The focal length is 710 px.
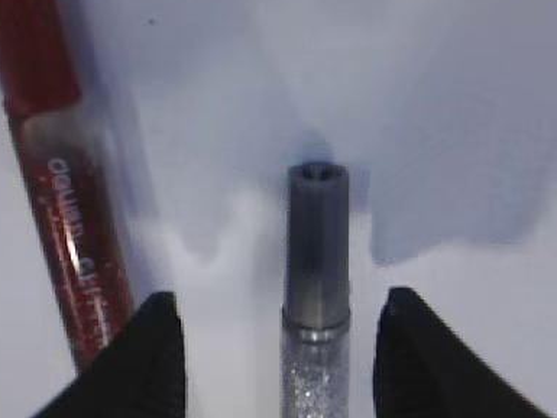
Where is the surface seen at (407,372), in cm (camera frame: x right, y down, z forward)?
(1.7, 2.2, 9.8)

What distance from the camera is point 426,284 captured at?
14.5 centimetres

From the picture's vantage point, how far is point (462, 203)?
0.138 meters

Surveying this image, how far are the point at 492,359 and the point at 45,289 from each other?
96mm

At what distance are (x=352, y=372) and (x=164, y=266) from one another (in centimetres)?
4.6

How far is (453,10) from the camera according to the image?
12.5cm

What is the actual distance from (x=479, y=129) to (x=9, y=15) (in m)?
0.088

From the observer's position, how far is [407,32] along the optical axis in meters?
0.127

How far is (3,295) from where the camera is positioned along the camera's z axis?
15.9 cm

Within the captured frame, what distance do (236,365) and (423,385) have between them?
0.244ft

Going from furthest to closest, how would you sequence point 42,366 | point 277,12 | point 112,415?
point 42,366, point 277,12, point 112,415

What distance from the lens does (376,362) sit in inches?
4.64

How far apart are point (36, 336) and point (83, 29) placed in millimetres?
71

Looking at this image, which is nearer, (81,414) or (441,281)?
(81,414)

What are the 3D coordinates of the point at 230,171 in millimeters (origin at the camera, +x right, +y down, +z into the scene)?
(-10, -8, 141)

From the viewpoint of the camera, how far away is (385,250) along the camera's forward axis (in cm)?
14.3

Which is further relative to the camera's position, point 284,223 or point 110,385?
point 284,223

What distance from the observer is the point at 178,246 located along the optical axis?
0.149 meters

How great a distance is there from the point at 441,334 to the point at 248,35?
6.5 cm

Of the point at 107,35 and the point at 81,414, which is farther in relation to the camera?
the point at 107,35

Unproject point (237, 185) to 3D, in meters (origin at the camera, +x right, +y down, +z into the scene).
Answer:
(-0.008, -0.005, 0.142)

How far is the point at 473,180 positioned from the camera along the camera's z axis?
0.136 metres

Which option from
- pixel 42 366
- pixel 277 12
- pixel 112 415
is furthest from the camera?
pixel 42 366
